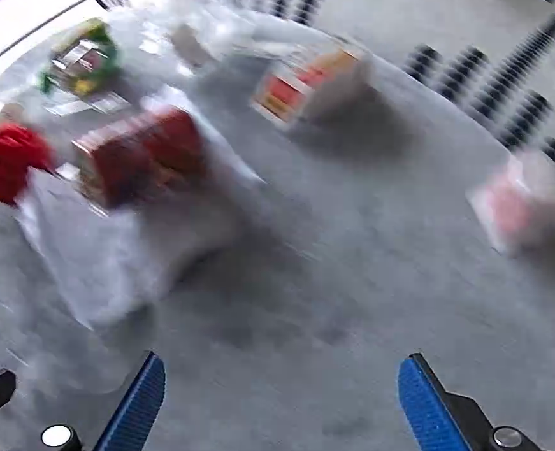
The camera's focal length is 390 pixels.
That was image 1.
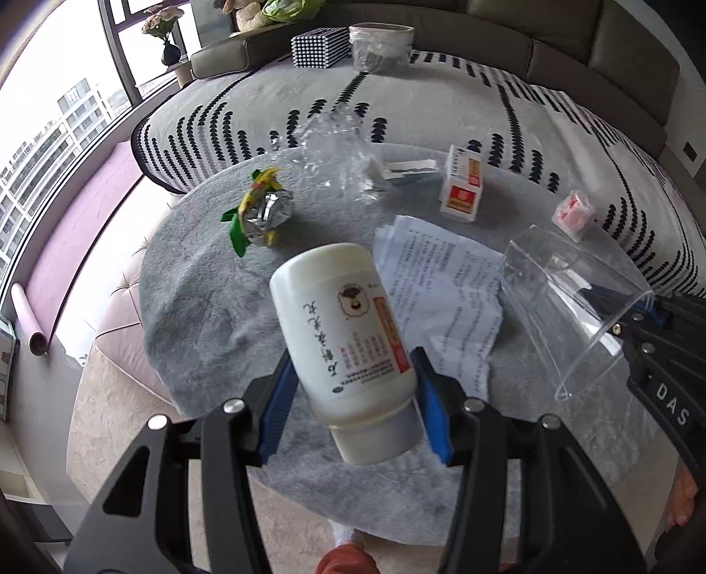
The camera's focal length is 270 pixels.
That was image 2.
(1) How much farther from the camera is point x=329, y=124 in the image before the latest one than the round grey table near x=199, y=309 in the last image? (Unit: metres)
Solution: 0.076
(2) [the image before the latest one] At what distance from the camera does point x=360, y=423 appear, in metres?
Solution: 0.235
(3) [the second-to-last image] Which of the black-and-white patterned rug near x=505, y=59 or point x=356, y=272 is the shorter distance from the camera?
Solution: point x=356, y=272
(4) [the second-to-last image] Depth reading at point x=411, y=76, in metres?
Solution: 0.442
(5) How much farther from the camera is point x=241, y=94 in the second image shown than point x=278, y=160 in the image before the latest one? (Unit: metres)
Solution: 0.189
